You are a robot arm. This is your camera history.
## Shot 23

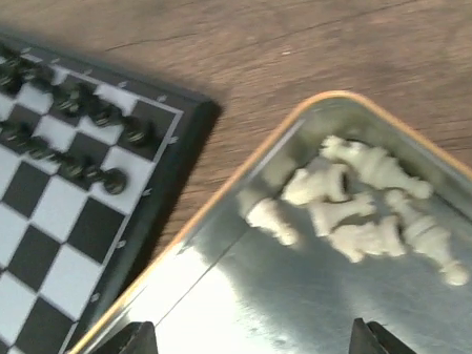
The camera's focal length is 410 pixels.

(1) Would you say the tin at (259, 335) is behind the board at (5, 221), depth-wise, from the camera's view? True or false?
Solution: false
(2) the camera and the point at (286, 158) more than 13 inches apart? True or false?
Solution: false
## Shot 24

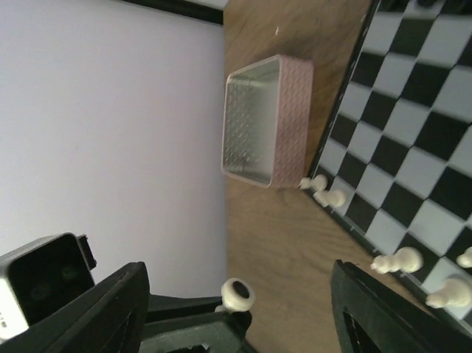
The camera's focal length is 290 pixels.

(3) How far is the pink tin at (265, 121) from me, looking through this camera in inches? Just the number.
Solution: 18.8
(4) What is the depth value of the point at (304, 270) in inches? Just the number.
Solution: 15.3
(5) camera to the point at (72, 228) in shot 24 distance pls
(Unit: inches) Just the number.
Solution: 22.2
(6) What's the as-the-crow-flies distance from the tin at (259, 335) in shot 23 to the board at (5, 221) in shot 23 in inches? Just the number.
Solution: 6.9
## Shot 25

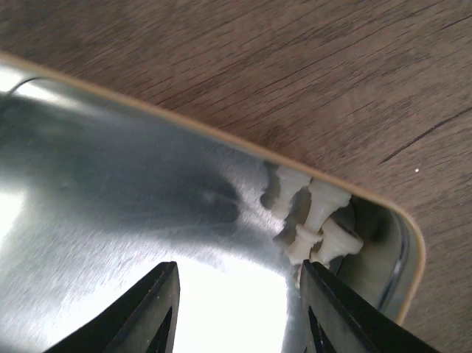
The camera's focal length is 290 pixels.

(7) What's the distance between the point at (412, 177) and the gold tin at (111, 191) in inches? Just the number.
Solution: 6.0
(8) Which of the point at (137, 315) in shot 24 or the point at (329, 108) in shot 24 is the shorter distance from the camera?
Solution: point at (137, 315) in shot 24
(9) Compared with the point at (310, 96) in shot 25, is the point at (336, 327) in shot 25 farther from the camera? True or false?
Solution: false
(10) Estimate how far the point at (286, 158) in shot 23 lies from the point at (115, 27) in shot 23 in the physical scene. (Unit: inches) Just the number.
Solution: 7.1
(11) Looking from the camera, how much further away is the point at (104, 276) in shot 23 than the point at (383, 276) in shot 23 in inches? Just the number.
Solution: 1.5
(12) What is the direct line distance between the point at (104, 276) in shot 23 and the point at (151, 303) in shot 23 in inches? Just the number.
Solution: 1.7
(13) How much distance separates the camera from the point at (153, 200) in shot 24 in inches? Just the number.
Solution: 24.9
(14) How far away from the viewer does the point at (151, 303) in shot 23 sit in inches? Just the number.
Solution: 7.5
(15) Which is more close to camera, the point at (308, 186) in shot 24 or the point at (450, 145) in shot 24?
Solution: point at (450, 145) in shot 24
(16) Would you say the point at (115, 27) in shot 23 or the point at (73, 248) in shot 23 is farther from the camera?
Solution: point at (115, 27) in shot 23
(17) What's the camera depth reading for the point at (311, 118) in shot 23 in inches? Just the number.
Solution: 6.8
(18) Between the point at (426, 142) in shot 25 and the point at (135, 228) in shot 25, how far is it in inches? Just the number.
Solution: 6.0
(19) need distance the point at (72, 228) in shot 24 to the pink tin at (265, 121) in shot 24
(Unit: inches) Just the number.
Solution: 16.9
